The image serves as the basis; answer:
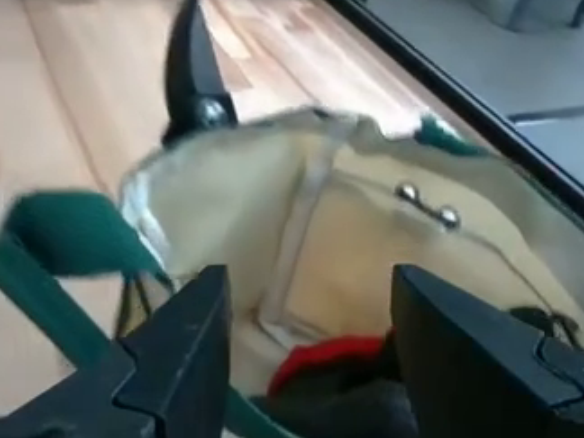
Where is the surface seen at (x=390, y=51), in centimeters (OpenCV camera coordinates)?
(10.6, -18.2, 63.6)

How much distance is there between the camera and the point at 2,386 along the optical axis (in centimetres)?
27.0

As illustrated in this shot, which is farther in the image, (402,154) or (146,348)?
(402,154)

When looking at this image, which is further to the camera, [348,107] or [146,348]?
[348,107]

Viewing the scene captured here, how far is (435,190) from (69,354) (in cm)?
15.4

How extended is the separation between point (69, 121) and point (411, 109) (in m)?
0.31

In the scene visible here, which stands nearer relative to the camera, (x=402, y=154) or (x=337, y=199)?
(x=402, y=154)

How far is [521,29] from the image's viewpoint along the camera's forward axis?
3.21 meters

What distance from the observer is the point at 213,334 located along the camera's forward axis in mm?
85

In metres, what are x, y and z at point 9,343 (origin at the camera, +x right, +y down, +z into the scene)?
(-0.139, 0.061, 0.286)

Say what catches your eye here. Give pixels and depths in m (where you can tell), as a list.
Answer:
- red-and-black glove (336,363): 0.204 m
- bag (451,265)

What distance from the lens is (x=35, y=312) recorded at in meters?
0.14

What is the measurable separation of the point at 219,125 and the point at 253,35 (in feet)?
1.36

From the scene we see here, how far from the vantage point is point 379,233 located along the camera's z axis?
25.4cm

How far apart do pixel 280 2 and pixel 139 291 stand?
58.3cm

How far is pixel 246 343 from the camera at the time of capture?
11.31 inches

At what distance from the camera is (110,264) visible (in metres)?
0.16

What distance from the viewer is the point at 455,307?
0.09m
